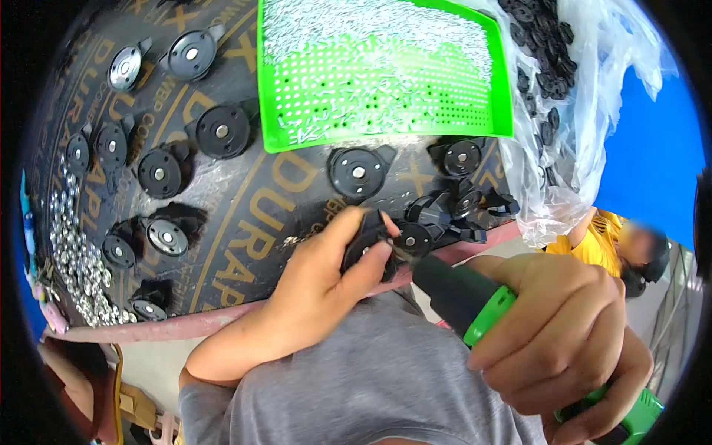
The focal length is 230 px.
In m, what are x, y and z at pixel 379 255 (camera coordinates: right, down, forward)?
(0.011, 0.022, 0.163)

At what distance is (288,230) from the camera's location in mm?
194

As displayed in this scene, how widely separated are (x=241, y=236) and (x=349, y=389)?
6.32 inches

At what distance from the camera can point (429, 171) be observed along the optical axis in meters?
0.222

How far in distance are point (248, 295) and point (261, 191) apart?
0.104 meters

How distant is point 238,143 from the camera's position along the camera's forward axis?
143mm

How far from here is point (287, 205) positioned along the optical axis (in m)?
0.188

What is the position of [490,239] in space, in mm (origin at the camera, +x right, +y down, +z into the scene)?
(177, 21, 284)

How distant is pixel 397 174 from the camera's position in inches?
8.33

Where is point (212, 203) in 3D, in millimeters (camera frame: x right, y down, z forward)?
(-128, -18, 161)

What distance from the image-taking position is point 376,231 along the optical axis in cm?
16.5

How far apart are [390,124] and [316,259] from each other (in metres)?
0.125

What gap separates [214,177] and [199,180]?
1.5 centimetres

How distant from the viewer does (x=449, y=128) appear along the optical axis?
7.96 inches

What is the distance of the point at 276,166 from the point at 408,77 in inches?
5.47

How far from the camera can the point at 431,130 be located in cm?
19.6

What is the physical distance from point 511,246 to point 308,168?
1.000 ft

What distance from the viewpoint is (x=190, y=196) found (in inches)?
5.97
